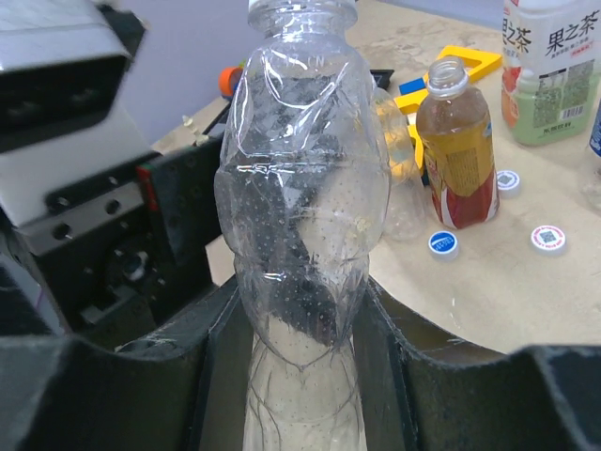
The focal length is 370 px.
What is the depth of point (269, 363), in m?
0.101
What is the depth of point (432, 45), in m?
0.630
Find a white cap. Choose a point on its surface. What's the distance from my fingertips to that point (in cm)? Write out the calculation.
Where the fingertips would meet: at (304, 275), depth ~ 14.9 cm
White cap: at (547, 239), depth ~ 35.3 cm
Forward = object depth - fingertip depth = 35.3 - 14.9 = 20.4 cm
Right of the fingertips ~ 23.3 cm
Down from the fingertips ~ -1.0 cm
Total distance = sqrt(forward**2 + right**2 + down**2) = sqrt(20.4**2 + 23.3**2 + (-1.0)**2) = 31.0 cm
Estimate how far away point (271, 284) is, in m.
0.095
